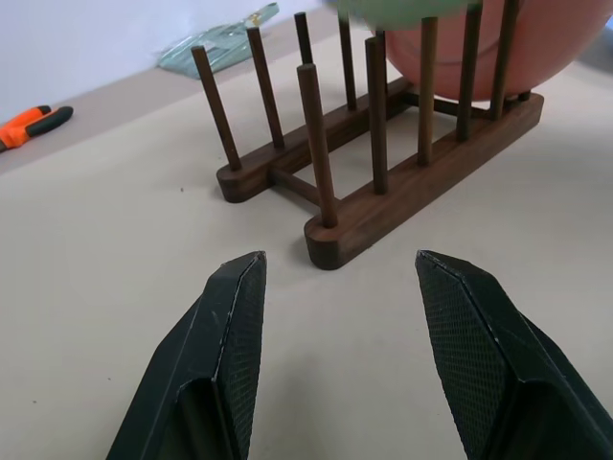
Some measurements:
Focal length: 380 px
the surface at (288, 241) z-depth: 21.2cm
the surface at (260, 160) z-depth: 25.5cm
pink plate pixel: (536, 47)
